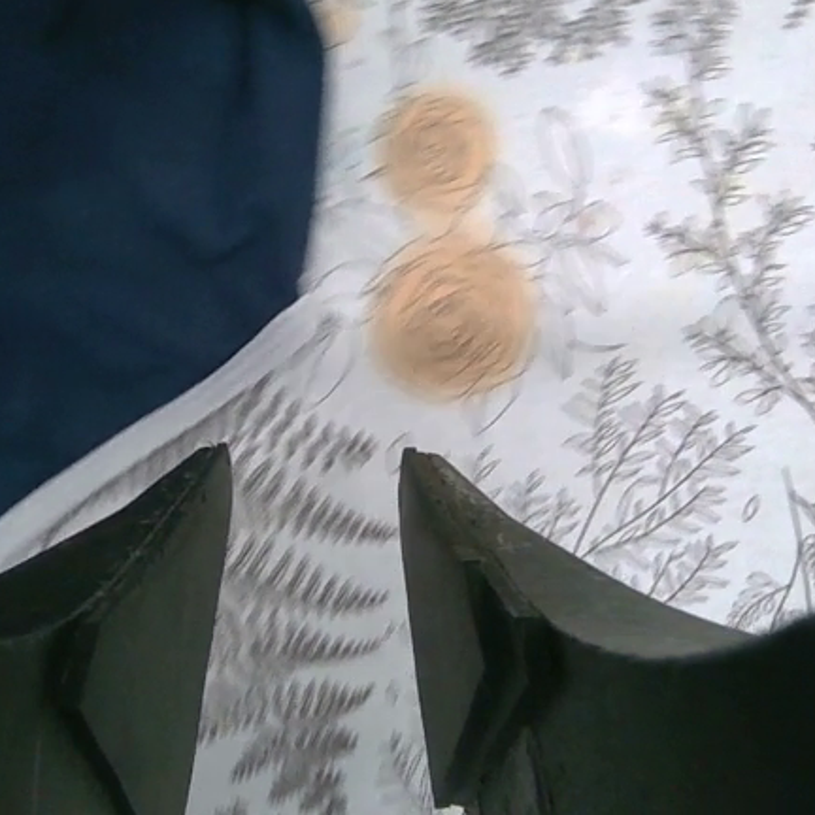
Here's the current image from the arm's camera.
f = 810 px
Q1. Is the separation between the navy fabric at pixel column 46, row 200 and the tool tip below 20 centimeters?
a. No b. Yes
A1. b

